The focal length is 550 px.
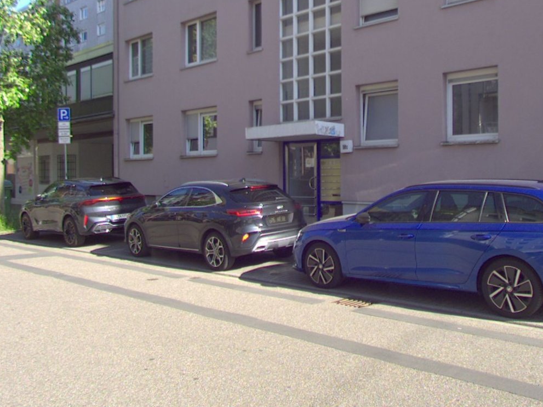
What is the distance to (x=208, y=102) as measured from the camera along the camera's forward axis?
1636 centimetres

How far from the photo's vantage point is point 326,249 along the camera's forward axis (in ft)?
25.1

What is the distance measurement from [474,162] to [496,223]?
492cm

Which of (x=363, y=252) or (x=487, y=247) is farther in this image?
(x=363, y=252)

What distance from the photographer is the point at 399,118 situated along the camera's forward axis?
1170 centimetres

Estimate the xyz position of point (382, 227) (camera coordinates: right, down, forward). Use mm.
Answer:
(1426, 296, 6984)

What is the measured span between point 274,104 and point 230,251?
6.19m

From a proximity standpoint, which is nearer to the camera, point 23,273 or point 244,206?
point 244,206

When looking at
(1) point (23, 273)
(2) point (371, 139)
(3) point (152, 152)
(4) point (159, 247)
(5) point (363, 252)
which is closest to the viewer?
(5) point (363, 252)

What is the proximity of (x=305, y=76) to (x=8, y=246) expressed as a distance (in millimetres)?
8828

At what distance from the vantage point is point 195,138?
1719 centimetres

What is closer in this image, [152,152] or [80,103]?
[152,152]

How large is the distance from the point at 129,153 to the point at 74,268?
10.2 metres

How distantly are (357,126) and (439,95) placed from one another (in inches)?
86.9

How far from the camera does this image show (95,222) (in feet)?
42.5

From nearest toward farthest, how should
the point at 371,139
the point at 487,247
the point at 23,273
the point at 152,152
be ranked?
1. the point at 487,247
2. the point at 23,273
3. the point at 371,139
4. the point at 152,152

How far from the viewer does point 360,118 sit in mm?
12651

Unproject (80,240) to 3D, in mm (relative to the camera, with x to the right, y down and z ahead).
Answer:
(-4452, 837, 13190)

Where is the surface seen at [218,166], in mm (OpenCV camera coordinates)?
(-1551, -1068, 16166)

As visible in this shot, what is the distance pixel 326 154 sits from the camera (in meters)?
15.9

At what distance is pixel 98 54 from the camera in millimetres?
25020

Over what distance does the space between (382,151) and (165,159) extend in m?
8.40

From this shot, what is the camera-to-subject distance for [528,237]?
5699 mm
